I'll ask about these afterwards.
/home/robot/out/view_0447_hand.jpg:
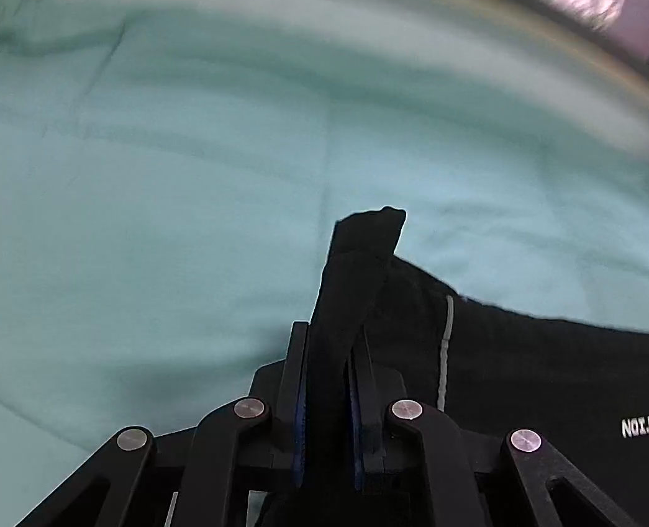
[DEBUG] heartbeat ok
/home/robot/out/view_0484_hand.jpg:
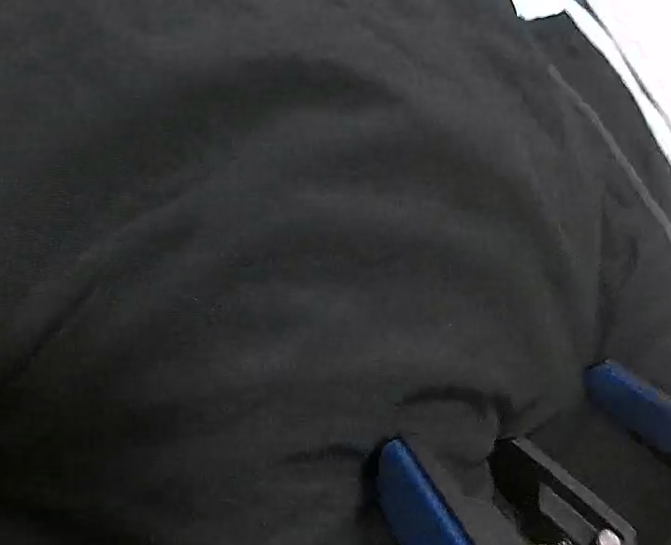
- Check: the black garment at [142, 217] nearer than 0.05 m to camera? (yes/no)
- No
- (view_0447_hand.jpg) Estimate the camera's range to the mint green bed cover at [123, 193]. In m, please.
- 0.288 m
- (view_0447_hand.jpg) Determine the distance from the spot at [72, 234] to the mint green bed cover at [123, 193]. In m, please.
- 0.059 m
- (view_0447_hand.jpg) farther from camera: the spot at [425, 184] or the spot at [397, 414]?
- The spot at [425, 184]
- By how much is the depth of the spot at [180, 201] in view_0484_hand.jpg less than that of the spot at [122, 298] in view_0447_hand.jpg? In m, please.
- 0.134 m
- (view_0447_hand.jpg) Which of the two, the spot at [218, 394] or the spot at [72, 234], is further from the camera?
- The spot at [72, 234]
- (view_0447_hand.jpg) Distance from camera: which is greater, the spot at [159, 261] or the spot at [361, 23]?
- The spot at [361, 23]
